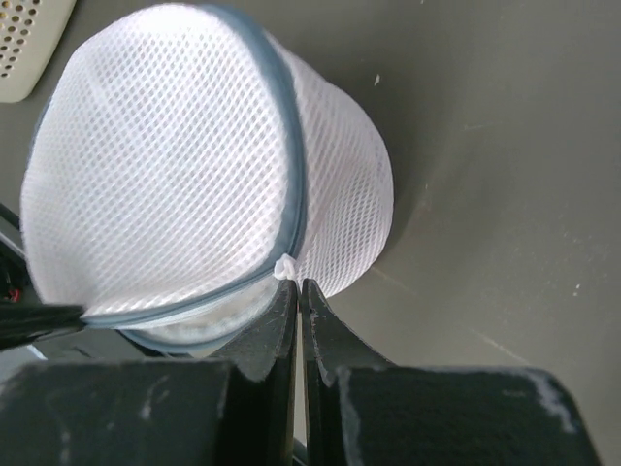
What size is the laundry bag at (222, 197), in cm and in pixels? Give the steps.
True span ≈ 20.1 cm
Opposite edges: (45, 109), (366, 269)
Apparent span = √((366 - 45)² + (269 - 109)²) = 359 px
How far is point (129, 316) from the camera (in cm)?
17.0
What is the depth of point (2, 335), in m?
0.145
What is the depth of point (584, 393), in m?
0.238
